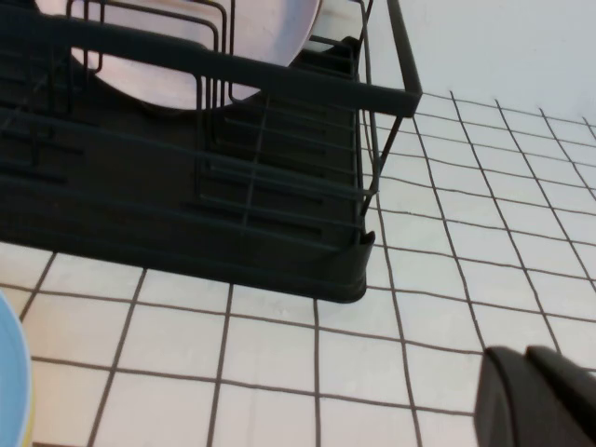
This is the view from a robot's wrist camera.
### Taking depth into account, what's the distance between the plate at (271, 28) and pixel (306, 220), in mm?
~149 mm

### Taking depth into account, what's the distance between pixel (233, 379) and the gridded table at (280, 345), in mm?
~31 mm

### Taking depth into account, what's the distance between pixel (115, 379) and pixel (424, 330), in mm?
~163 mm

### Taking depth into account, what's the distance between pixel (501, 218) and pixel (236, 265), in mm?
~208 mm

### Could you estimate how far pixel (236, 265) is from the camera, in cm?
Pixel (236, 265) sits about 30.5 cm away.

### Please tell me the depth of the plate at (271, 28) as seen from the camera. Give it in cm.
I'd say 40.2 cm.

